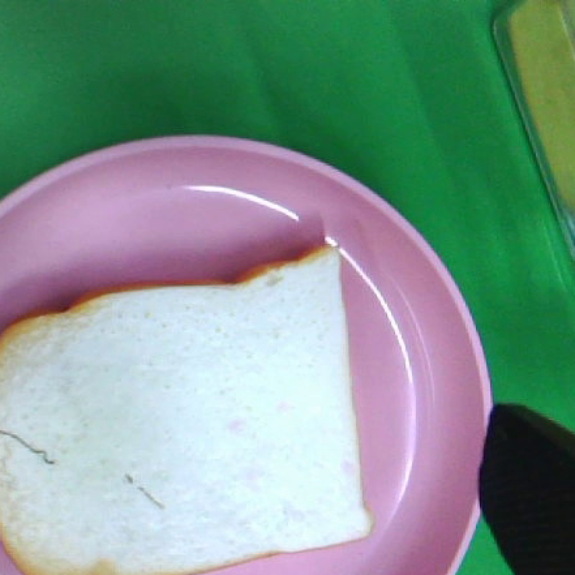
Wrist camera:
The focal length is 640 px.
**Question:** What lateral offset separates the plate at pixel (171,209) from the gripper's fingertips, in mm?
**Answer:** 17 mm to the left

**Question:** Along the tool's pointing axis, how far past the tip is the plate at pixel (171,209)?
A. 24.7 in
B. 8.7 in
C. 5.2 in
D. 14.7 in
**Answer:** C

